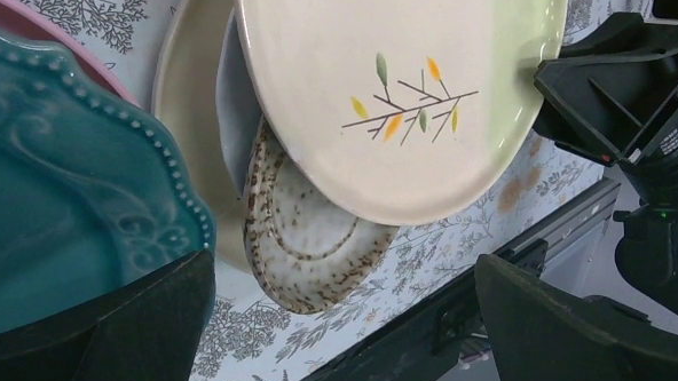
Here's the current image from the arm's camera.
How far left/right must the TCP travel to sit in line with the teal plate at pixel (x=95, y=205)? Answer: Should be 8.5 cm left.
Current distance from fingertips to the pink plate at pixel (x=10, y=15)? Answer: 12.1 cm in a straight line.
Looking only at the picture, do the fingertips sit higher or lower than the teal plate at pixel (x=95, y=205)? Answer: In the picture, the fingertips appear lower than the teal plate at pixel (x=95, y=205).
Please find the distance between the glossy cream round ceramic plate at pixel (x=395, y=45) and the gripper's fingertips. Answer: Approximately 10.1 cm.
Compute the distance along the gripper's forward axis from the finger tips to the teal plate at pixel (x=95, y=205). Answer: Approx. 1.7 cm.
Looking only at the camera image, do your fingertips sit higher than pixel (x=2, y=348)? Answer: Yes.
